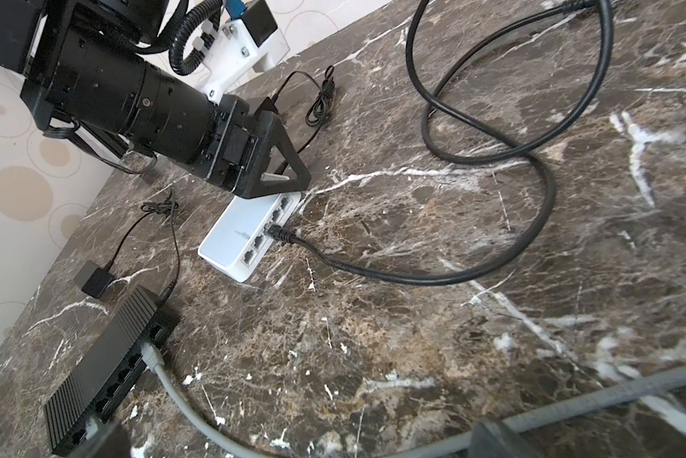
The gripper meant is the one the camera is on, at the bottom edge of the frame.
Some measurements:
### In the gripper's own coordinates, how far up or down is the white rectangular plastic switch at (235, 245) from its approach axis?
Down 0.067 meters.

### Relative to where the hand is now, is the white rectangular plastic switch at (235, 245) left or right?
Left.

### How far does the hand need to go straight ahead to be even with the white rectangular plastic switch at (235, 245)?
About 0.228 meters.

